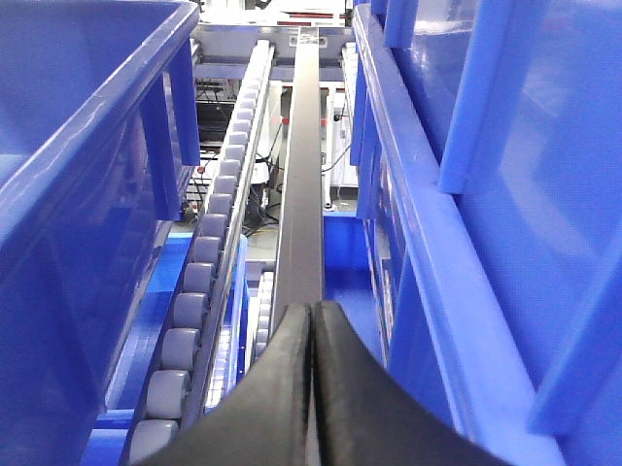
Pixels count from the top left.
Query: How much distance separates the camera from the point at [444, 112]? Give it in cm. Answer in JSON.
Result: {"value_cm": 24.4}
Query: Depth of the point at [308, 237] from the viewer? Give it in cm. Answer in JSON.
Result: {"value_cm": 45.6}
Query: how far away is the point at [336, 409] from the camera in this shot
Give it in cm. Answer in JSON.
Result: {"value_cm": 7.3}
